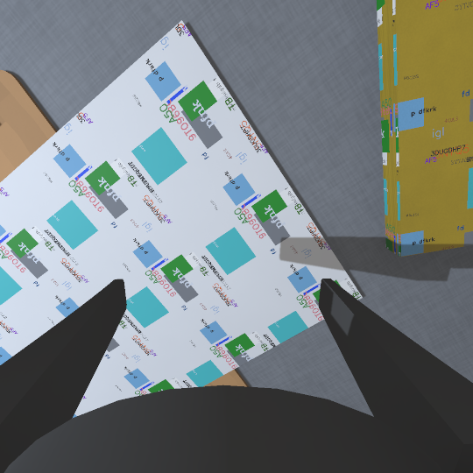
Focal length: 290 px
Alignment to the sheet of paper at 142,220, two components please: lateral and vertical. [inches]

2.1 in to the left and 0.5 in up to line up with the sheet of paper.

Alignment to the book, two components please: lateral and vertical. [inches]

5.1 in to the right and 2.9 in up to line up with the book.

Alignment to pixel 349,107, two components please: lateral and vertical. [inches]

3.0 in to the right and 3.3 in up to line up with pixel 349,107.

